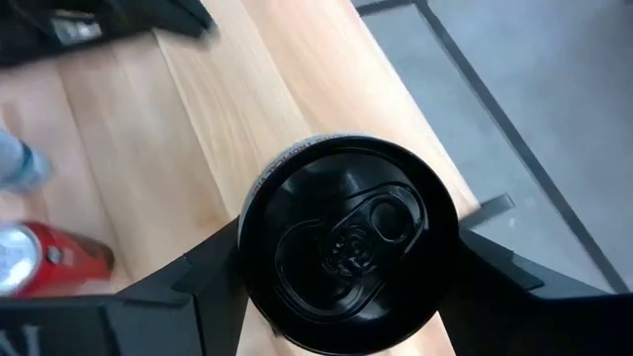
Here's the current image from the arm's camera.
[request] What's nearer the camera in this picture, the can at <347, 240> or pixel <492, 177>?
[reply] can at <347, 240>
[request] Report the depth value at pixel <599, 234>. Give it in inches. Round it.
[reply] 56
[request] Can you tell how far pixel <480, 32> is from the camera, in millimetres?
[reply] 1756
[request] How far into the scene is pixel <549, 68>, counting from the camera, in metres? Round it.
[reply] 1.73
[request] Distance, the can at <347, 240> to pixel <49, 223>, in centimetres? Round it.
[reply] 41
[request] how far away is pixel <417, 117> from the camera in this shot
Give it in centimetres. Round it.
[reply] 30
